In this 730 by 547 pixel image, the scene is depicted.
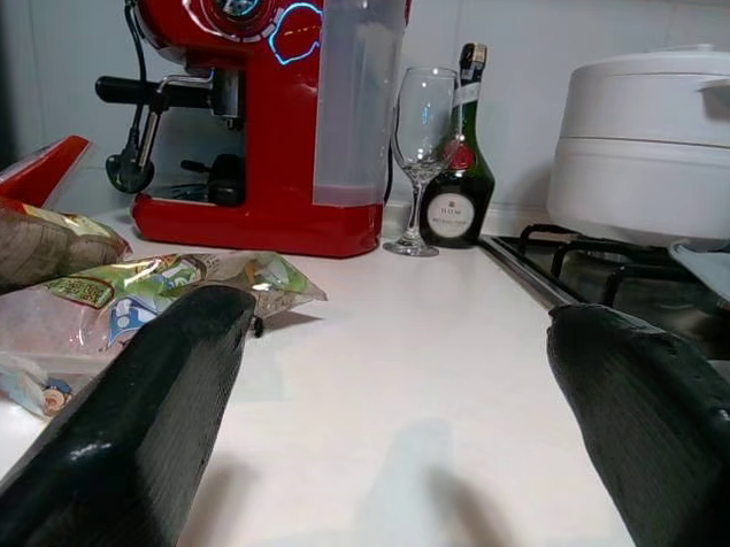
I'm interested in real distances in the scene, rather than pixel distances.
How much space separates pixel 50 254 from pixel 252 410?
4.16 inches

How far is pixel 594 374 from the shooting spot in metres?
0.085

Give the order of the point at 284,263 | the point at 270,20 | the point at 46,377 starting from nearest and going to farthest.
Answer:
the point at 46,377
the point at 284,263
the point at 270,20

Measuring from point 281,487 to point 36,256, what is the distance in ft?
0.449

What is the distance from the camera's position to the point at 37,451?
2.23 inches

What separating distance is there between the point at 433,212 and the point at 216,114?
10.52 inches

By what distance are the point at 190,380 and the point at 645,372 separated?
0.228 ft

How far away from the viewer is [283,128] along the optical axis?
429 mm

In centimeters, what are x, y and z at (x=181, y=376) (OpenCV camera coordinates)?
(-2.7, 1.5, 6.8)

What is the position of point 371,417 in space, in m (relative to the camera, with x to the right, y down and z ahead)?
(0.003, 0.059, 0.190)

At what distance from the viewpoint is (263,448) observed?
165 mm

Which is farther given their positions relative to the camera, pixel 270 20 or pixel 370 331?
pixel 270 20

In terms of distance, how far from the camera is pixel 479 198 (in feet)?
1.826

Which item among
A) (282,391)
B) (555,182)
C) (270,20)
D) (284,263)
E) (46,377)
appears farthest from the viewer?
(555,182)

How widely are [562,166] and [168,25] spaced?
0.408m

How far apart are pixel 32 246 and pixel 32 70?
0.570 m

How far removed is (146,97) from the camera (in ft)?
1.623

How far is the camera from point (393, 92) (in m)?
0.473

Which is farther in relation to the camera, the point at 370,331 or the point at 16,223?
the point at 370,331

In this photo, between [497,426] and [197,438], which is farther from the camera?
[497,426]

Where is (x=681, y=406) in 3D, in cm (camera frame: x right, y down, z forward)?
(4.3, 1.8, 6.4)

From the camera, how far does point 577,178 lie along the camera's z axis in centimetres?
47.1

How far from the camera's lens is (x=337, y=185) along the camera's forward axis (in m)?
0.448
